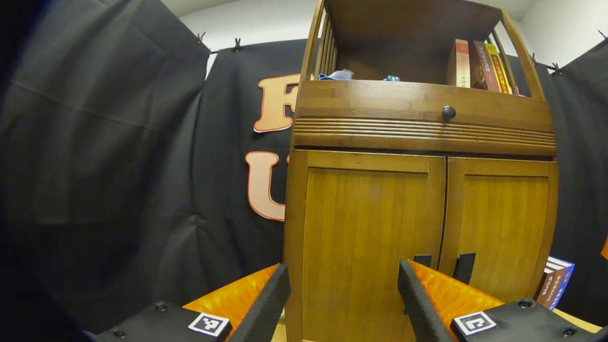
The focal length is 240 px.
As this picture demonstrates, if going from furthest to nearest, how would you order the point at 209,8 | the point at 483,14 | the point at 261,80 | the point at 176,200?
the point at 209,8
the point at 261,80
the point at 176,200
the point at 483,14

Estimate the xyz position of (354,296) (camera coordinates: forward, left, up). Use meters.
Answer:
(0.397, -0.089, -0.288)

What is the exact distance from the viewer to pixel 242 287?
0.121 metres

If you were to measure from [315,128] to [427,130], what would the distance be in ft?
0.709

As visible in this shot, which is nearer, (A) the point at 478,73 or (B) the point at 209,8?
(A) the point at 478,73

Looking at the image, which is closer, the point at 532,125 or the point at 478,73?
the point at 532,125

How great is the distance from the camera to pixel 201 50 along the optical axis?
1107 millimetres

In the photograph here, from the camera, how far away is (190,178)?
1044 mm

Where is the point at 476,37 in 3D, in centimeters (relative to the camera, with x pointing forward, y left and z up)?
(57.0, -64.4, 59.5)

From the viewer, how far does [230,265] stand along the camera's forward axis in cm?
106.5

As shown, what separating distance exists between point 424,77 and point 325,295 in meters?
0.950

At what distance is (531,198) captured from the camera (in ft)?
0.981

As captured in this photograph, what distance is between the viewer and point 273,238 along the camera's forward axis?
102.7 cm

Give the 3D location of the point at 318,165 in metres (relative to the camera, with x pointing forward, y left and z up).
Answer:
(0.443, -0.027, 0.012)

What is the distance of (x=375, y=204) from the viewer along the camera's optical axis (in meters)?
0.405

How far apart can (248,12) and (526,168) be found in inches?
77.71

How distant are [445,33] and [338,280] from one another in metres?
0.992

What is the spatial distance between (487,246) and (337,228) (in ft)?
1.001

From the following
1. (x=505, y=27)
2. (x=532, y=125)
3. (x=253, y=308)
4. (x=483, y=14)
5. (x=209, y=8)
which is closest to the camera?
(x=253, y=308)

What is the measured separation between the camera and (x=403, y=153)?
401 mm

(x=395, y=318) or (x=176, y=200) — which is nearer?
(x=395, y=318)

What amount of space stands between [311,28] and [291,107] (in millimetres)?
483

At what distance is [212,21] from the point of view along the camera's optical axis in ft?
4.895
